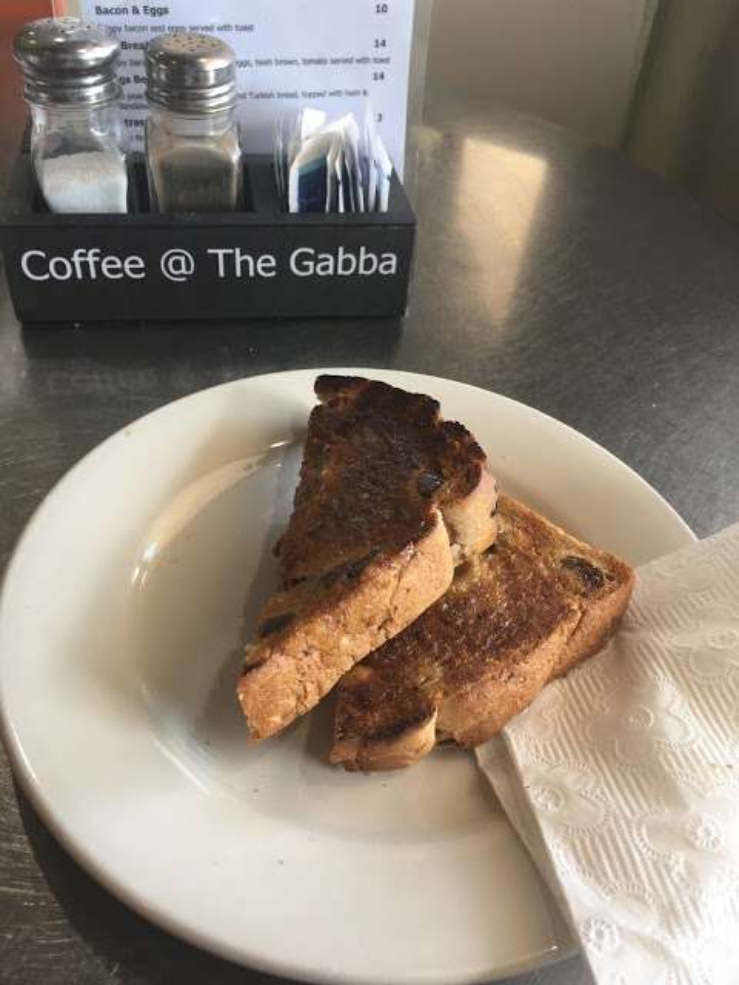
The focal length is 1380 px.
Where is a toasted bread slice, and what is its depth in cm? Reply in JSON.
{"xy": [364, 542], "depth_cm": 45.2}
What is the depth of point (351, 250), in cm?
56.7
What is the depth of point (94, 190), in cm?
54.4
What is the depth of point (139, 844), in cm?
39.1
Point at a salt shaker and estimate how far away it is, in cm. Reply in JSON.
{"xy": [74, 114], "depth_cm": 53.8}
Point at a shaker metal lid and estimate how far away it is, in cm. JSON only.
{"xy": [66, 62], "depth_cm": 51.8}
